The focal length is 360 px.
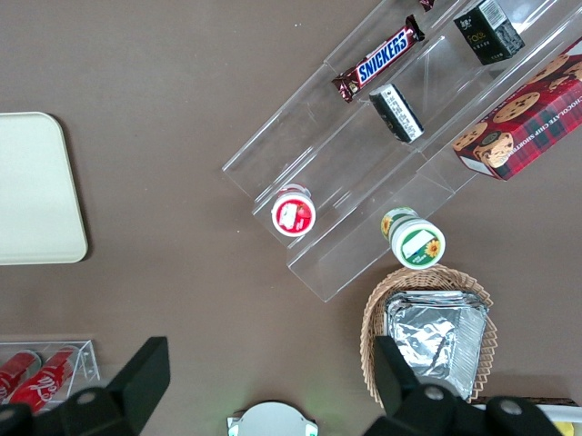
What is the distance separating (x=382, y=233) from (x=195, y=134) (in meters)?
0.327

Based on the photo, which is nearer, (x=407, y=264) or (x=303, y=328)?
(x=407, y=264)

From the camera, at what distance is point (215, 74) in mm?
548

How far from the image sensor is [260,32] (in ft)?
1.747

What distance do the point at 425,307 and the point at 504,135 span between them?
1.075 ft

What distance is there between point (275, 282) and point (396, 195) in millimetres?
275

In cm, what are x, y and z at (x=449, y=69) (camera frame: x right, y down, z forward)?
(23.1, -22.1, 54.8)

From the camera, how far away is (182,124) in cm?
56.8

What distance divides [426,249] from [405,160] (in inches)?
6.23

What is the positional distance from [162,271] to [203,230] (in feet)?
0.359

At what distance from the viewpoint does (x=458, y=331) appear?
0.596 m

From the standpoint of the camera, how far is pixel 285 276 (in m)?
0.642

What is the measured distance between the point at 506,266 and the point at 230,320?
502 millimetres

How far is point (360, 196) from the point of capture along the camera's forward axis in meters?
0.592

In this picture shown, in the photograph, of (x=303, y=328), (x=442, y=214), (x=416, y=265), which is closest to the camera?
(x=416, y=265)

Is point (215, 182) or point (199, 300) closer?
point (215, 182)

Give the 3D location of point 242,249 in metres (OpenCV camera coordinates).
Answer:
(-0.094, 0.059, 0.626)

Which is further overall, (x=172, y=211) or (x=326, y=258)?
(x=172, y=211)

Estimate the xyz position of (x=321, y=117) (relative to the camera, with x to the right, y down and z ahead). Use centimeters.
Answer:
(3.9, -15.4, 56.6)

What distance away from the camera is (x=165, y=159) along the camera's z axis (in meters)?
0.584

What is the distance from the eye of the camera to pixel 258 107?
0.562 metres

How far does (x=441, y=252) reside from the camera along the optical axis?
1.231ft

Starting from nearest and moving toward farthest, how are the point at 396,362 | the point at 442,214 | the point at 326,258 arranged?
the point at 396,362 → the point at 326,258 → the point at 442,214
